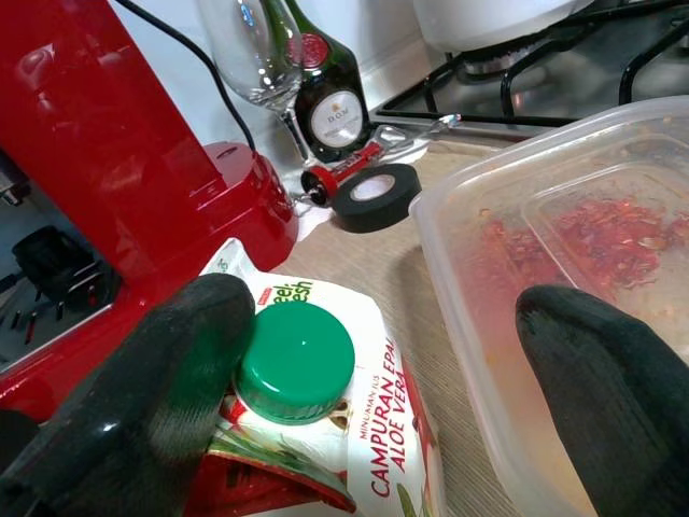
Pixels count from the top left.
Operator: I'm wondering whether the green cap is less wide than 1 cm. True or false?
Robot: false
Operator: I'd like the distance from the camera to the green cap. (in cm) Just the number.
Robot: 10.3
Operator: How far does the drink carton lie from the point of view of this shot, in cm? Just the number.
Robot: 11.0
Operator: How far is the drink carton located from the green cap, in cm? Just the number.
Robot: 2.9
